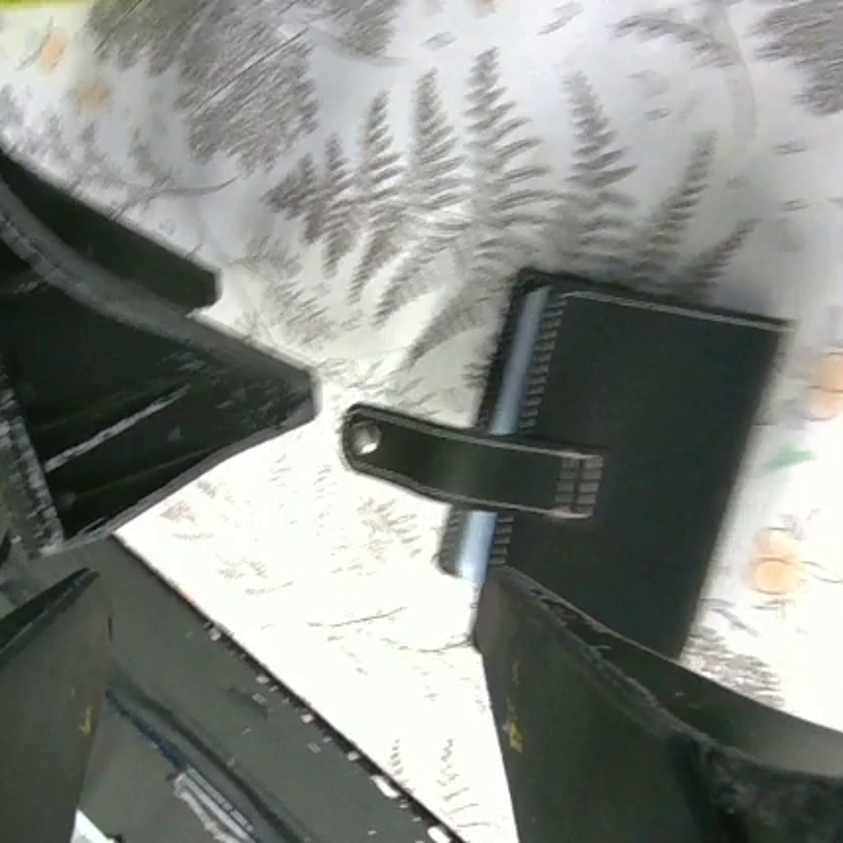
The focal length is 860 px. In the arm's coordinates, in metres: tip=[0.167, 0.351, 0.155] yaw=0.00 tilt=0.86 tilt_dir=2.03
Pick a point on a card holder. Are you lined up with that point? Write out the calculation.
Card holder: pixel (587, 473)
Spot straight below the gripper: (452, 511)
Gap right in the image ≈ 0.032 m
Gap up in the image ≈ 0.010 m
Image right, in the arm's axes = (cos(yaw), sin(yaw)) = (cos(0.00), sin(0.00)) = (1.000, 0.000)
Image up, in the arm's axes = (-sin(yaw), cos(yaw)) = (0.000, 1.000)
Move = gap right × image right + gap up × image up = 0.032 × (1.000, 0.000) + 0.010 × (0.000, 1.000) = (0.032, 0.010) m
Goal = tip + move = (0.167, 0.351) + (0.032, 0.010) = (0.199, 0.361) m
Length of the move = √(0.032² + 0.010²) = 0.034 m
Lined up (within 0.02 m)? 0.034 ≥ 0.02, so no
